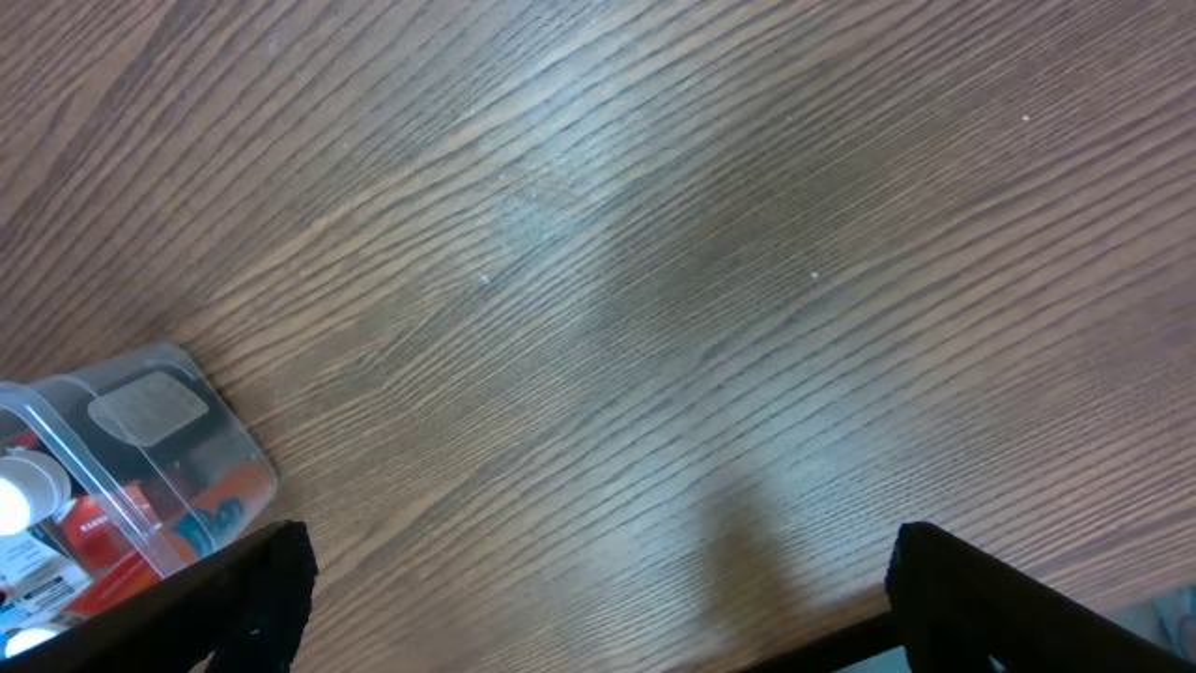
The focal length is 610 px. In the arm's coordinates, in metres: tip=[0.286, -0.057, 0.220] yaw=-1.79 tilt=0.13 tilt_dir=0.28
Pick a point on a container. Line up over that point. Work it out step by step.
Container: at (131, 419)
Going straight down, the gripper lands at: (622, 262)
Gap right in the picture ≈ -0.237 m
Gap up in the picture ≈ -0.071 m
Picture right, in the arm's axes = (cos(yaw), sin(yaw)) = (cos(-1.79), sin(-1.79)) = (-0.217, -0.976)
Picture up, in the arm's axes = (-sin(yaw), cos(yaw)) = (0.976, -0.217)
Move = gap right * picture right + gap up * picture up = -0.237 * (-0.217, -0.976) + (-0.071) * (0.976, -0.217) = (-0.018, 0.247) m
Goal = tip + move = (0.286, -0.057) + (-0.018, 0.247) = (0.268, 0.190) m
Length of the move = sqrt((-0.018)^2 + 0.247^2) = 0.248 m
Already lined up (within 0.02 m)? 0.248 >= 0.02, so no
